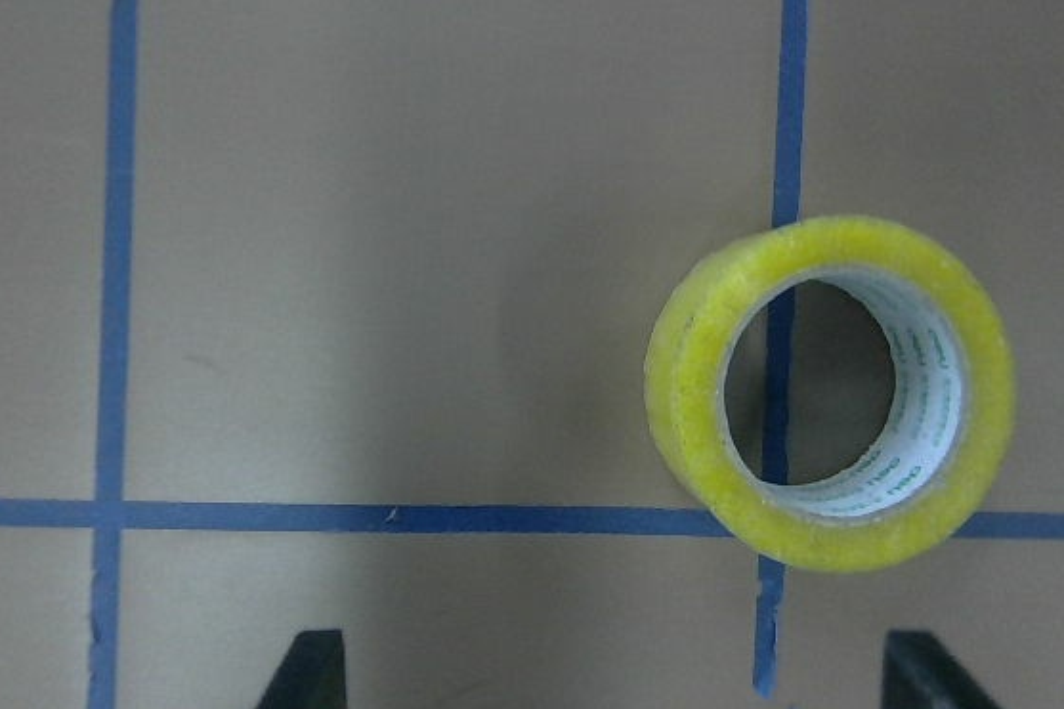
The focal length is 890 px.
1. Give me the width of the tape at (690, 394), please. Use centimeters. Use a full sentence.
Width-wise, the tape at (690, 394) comes in at 11.6 centimeters.
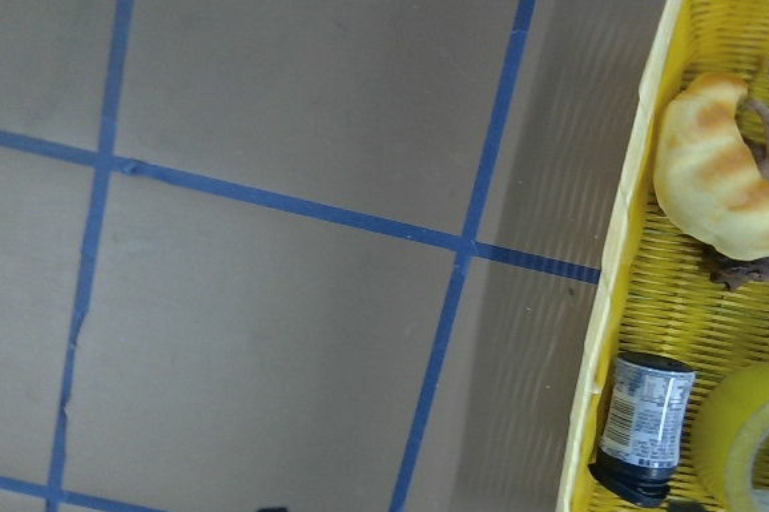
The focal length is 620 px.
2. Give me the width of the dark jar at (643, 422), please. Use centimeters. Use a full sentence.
Width-wise, the dark jar at (643, 422) comes in at 4.5 centimeters.
